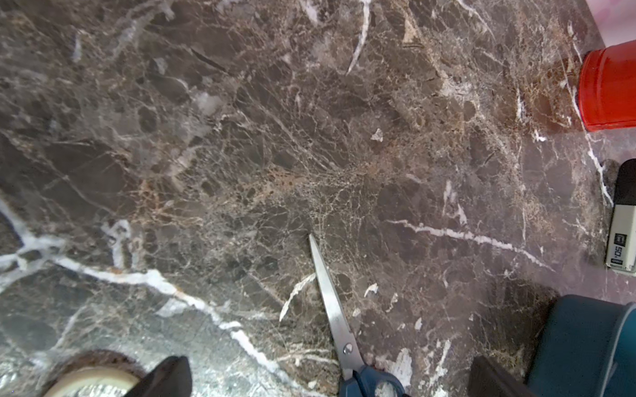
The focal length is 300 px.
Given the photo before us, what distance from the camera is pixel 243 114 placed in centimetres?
16.4

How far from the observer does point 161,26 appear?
0.14 meters

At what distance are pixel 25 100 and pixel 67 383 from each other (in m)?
0.11

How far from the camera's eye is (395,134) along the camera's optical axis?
21.6 cm

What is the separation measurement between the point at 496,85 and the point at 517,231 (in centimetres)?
13.9

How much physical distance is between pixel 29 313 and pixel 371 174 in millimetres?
184

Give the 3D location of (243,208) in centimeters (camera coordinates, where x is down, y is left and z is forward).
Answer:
(0.5, 4.1, 16.7)

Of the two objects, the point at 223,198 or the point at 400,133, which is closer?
the point at 223,198

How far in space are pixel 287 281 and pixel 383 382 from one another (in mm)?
115

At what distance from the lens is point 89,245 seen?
5.36 inches

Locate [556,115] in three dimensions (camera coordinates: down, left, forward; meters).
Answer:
(-0.086, -0.262, 0.325)

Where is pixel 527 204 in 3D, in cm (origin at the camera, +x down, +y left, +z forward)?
(0.6, -21.7, 30.8)

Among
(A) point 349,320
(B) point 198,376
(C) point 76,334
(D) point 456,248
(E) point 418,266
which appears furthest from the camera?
(D) point 456,248

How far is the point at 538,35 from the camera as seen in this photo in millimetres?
297

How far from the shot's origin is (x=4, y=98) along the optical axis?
0.394ft

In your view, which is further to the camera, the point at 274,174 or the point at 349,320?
the point at 349,320

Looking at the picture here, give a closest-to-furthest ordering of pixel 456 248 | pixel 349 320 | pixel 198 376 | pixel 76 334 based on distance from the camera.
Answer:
1. pixel 76 334
2. pixel 198 376
3. pixel 349 320
4. pixel 456 248

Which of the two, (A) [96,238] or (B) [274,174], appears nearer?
(A) [96,238]

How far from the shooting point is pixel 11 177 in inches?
4.83

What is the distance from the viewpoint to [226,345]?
168mm

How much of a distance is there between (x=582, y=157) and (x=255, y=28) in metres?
0.41

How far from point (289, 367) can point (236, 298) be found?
5.7 cm

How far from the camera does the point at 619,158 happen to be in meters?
0.42
